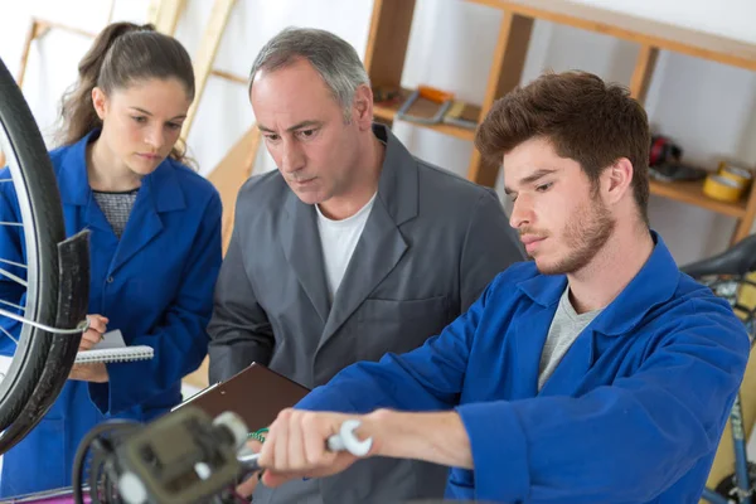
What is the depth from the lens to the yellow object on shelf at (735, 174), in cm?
258.8
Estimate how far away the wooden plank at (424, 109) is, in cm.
275.4
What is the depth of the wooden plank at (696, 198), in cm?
254.3
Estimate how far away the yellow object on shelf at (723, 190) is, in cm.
254.5
